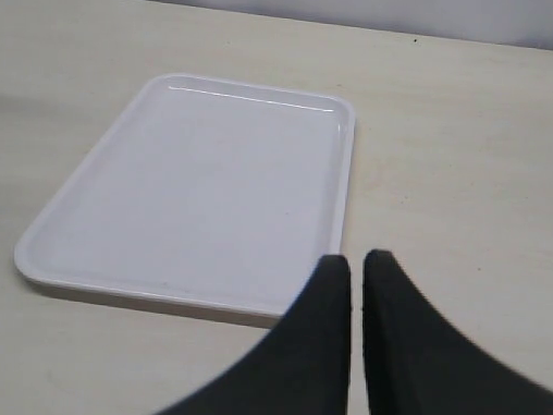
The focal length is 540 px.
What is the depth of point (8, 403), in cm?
26.7
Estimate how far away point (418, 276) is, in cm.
36.3
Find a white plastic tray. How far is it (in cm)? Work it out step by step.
Pixel: (207, 202)
Endpoints: (74, 174), (343, 212)
Size in the image = √((343 - 74)² + (212 - 174)²) = 272 px
Actual size ≈ 19.7 cm
Distance from the camera = focal length × actual size / size in the image = 540 × 19.7 / 272 = 39.1 cm
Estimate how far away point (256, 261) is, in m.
0.357
